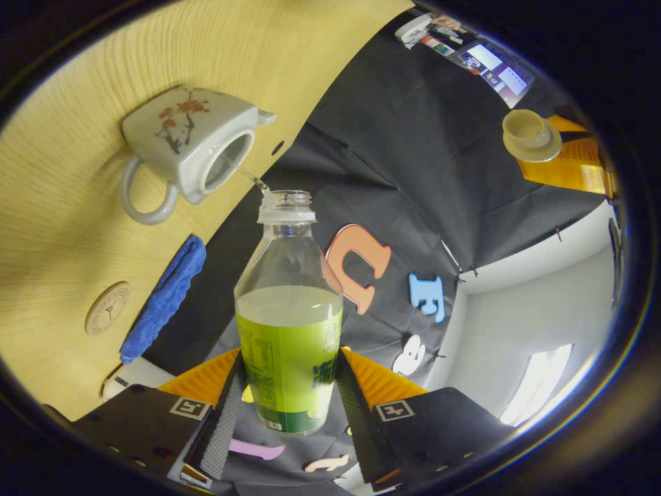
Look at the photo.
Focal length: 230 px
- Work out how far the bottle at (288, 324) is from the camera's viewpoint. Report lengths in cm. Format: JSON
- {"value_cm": 9.8}
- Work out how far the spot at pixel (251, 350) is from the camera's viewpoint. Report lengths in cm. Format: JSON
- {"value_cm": 10.2}
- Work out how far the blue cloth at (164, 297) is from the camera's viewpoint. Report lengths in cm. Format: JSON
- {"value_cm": 38.1}
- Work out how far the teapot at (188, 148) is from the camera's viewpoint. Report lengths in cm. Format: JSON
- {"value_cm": 10.3}
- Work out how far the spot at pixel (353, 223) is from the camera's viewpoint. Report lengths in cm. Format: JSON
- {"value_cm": 91.4}
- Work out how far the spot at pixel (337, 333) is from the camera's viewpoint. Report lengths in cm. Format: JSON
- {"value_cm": 11.7}
